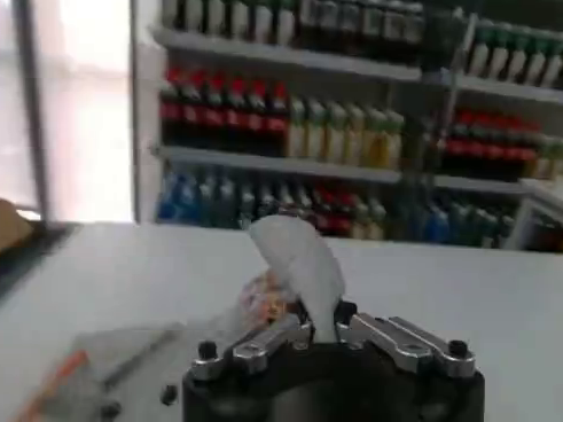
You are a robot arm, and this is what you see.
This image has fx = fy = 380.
Let me know the depth of pixel x=440, y=34. A rough figure will do.
1.2 m

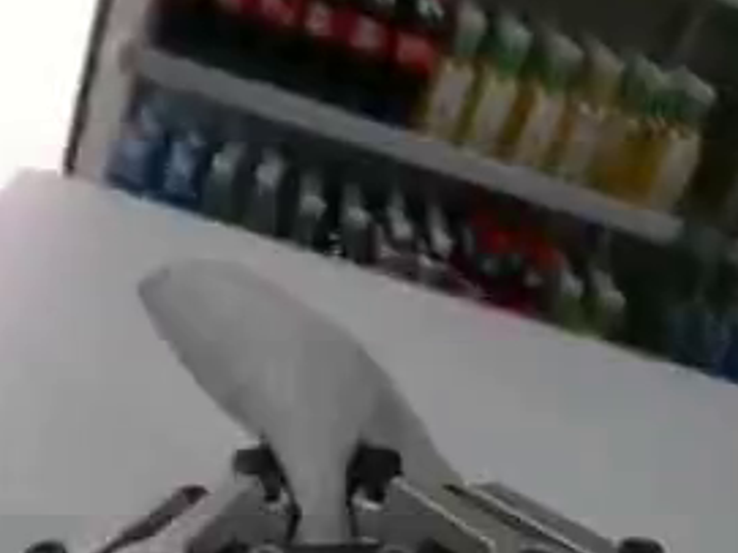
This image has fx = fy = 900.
Let me know the depth of pixel x=17, y=401. A rough figure will do.
0.4 m

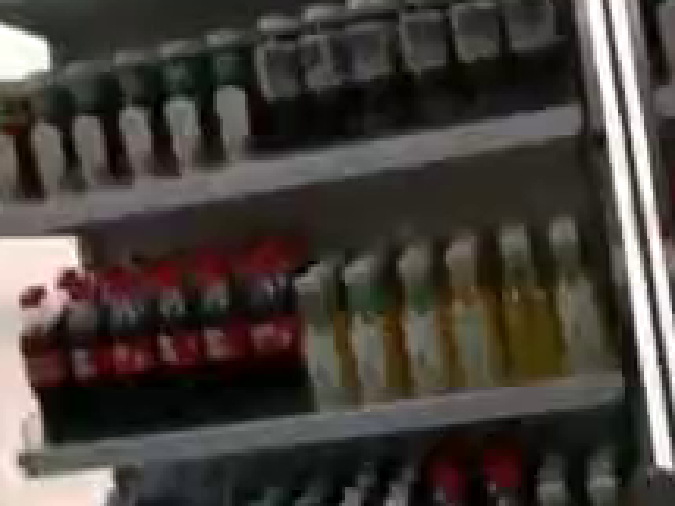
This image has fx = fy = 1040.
Let me know the depth of pixel x=7, y=319. A rough figure will do.
2.3 m

